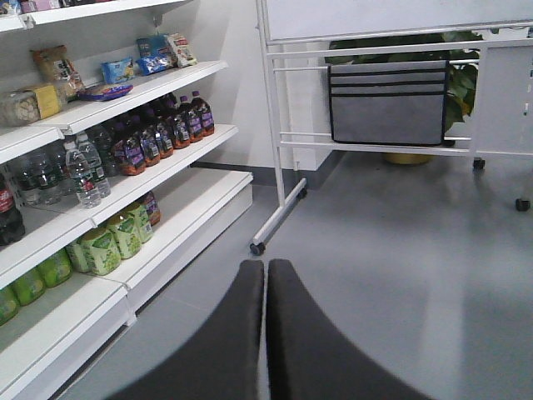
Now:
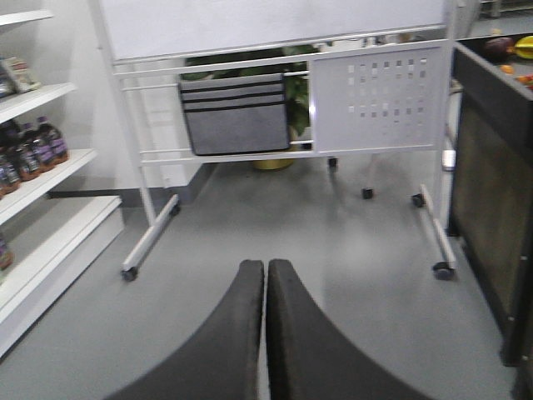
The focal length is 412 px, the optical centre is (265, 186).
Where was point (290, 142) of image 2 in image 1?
[443, 138]
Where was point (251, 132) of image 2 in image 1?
[399, 122]
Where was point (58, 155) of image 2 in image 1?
[205, 128]
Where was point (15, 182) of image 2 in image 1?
[170, 148]
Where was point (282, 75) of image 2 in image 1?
[447, 63]
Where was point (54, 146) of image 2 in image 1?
[204, 119]
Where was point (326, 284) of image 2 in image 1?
[464, 298]
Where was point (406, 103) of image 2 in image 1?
out of view
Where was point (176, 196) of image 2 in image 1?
[305, 180]
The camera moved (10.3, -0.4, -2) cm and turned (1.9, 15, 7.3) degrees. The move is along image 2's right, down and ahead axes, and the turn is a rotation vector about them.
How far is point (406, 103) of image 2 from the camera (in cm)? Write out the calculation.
In image 1: out of view, so can't triangulate
Depth: about 144.7 cm
